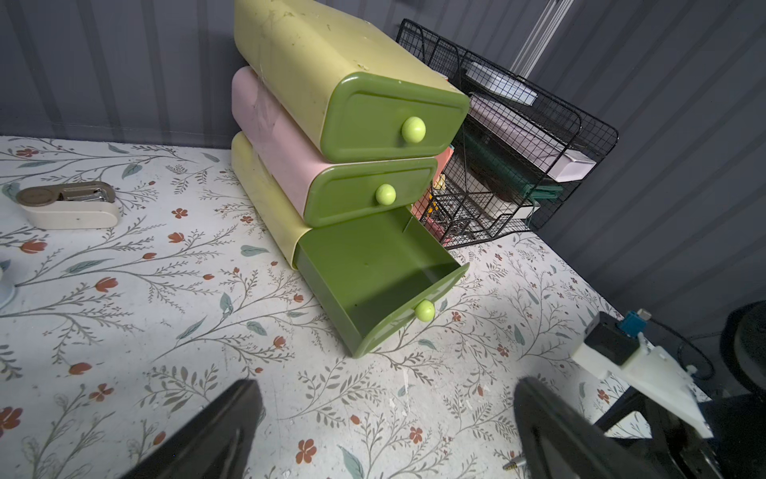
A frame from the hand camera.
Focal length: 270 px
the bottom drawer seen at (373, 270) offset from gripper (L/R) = Left: 0.5 in
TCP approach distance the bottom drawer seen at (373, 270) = 10.0 in
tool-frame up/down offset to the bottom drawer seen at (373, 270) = Down: 4.6 in
